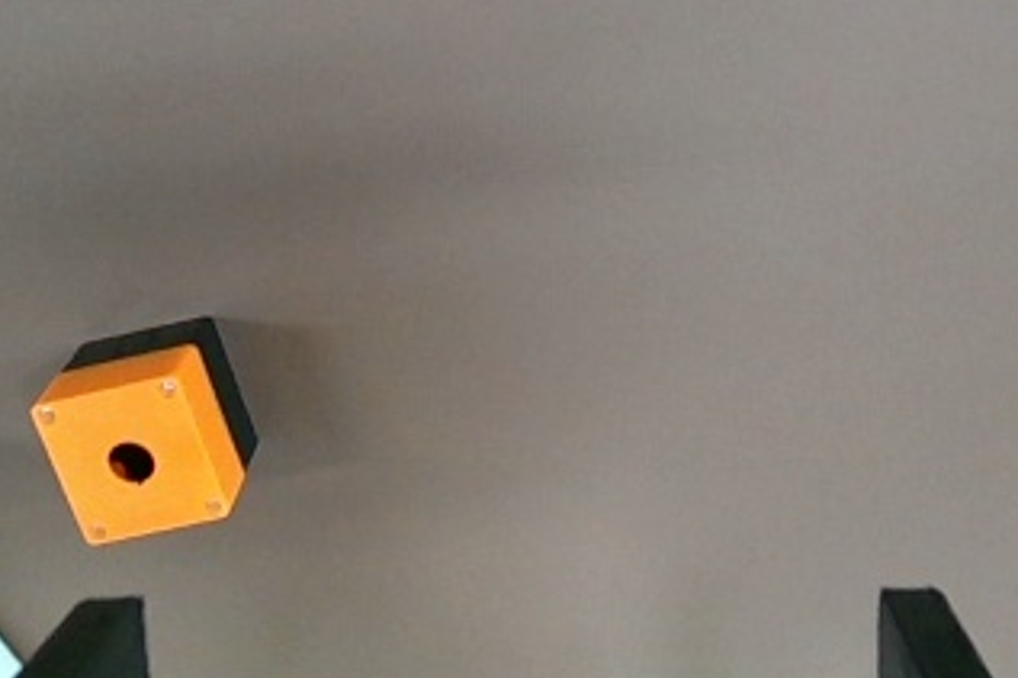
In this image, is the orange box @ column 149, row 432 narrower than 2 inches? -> No
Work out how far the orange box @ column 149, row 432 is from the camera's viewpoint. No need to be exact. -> 57 centimeters
